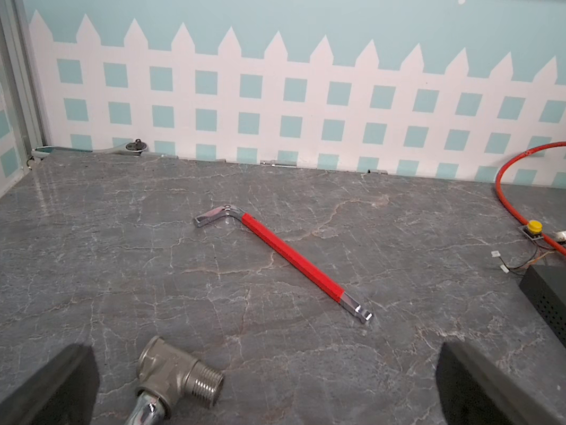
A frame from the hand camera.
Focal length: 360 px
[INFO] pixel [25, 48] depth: 415 millimetres
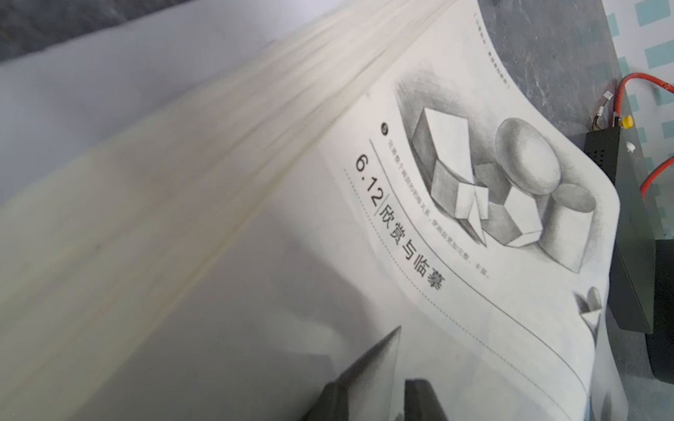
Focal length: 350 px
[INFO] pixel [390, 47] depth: 128 millimetres
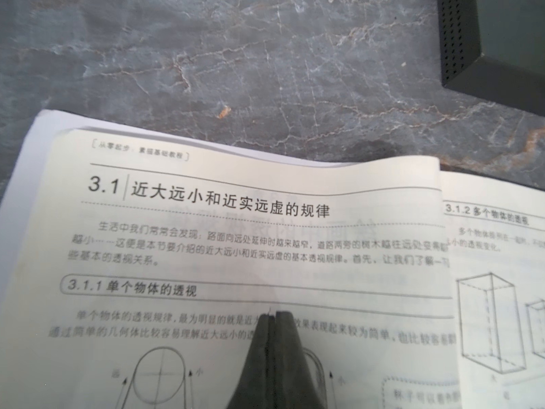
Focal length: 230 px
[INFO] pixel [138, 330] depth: 88 millimetres
